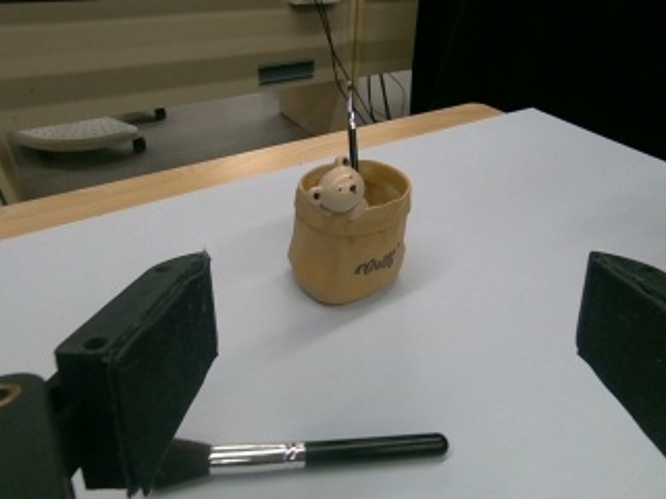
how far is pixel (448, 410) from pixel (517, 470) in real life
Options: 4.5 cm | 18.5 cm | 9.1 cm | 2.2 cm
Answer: 4.5 cm
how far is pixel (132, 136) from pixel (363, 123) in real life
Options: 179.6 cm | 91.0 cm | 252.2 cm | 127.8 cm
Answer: 91.0 cm
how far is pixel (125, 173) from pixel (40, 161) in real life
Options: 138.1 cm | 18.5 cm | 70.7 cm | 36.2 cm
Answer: 36.2 cm
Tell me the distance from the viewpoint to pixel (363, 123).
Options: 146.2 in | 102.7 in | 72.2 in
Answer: 72.2 in
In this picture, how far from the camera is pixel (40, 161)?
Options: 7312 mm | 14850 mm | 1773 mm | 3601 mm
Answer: 1773 mm
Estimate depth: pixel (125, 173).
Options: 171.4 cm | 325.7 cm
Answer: 171.4 cm
